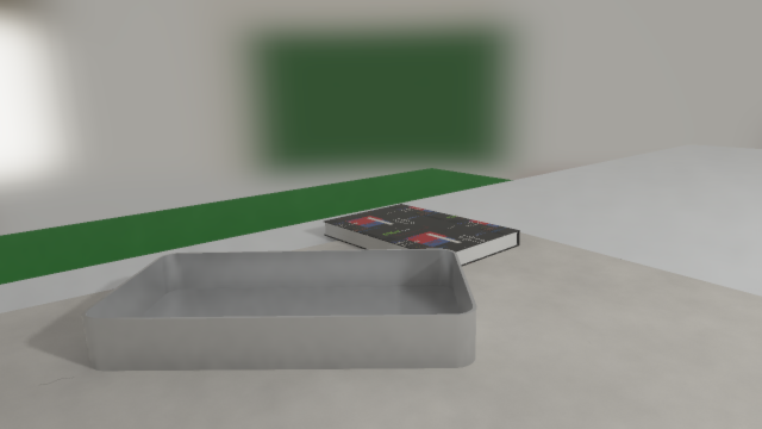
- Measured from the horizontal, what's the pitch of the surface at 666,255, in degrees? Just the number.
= 0
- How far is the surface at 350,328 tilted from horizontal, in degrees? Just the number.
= 90
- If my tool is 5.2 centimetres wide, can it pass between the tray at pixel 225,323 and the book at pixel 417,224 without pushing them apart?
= No
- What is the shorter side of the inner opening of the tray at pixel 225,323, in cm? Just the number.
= 12.9
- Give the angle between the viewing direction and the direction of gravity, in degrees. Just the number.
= 76
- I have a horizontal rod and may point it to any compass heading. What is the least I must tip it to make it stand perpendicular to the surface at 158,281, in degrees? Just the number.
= 0
